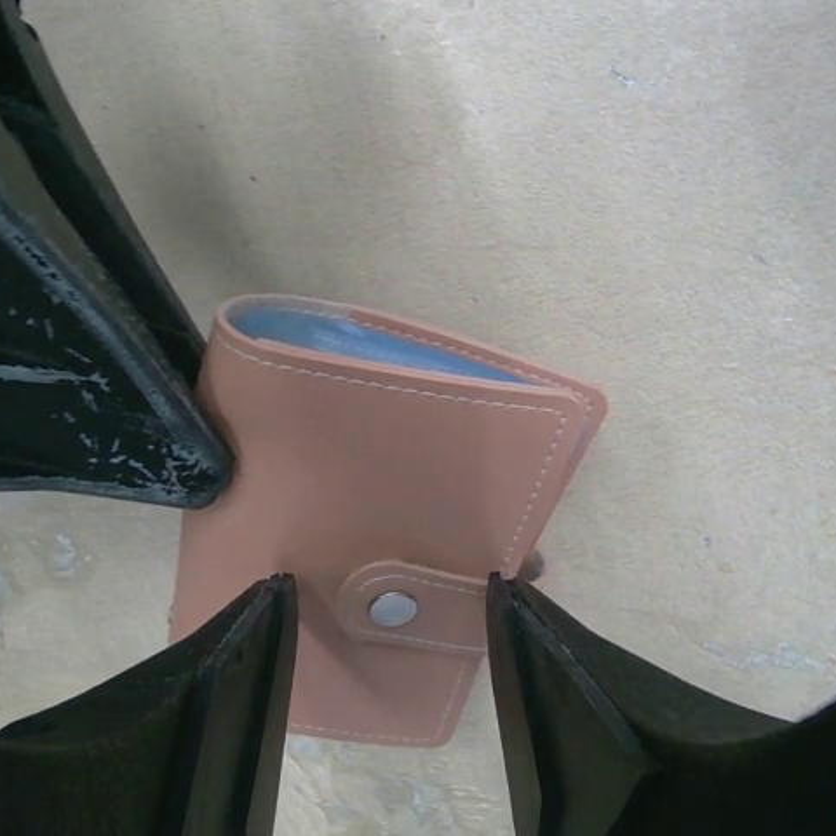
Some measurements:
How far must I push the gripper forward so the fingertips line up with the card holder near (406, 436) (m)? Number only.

0.016

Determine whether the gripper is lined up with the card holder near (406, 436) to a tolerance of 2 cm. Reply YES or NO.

NO

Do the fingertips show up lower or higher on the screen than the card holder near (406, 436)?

lower

